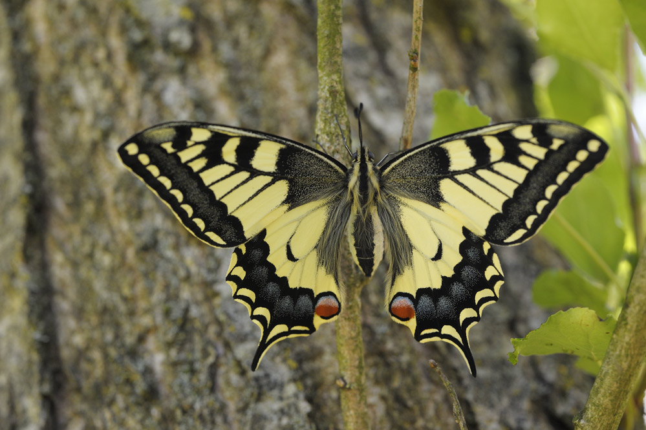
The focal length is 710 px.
- Can you tell me which is farther away, the spot at pixel (295,245) or the spot at pixel (623,330)?
Options: the spot at pixel (623,330) | the spot at pixel (295,245)
- the spot at pixel (295,245)
- is the spot at pixel (209,350) more distant from the lens than the spot at pixel (349,367)
Options: Yes | No
- Yes
- How distant is the spot at pixel (295,245) from the leaf with chewed edge @ (568,337)?
Options: 2.6 cm | 5.6 cm
- 5.6 cm
- Find the depth of the leaf with chewed edge @ (568,337).
Options: 54.5 cm | 24.8 cm | 11.3 cm
- 11.3 cm
- What's the spatial distance between the spot at pixel (209,350) and the spot at pixel (349,367)?
Options: 3.8 cm | 1.4 cm | 2.3 cm
- 3.8 cm
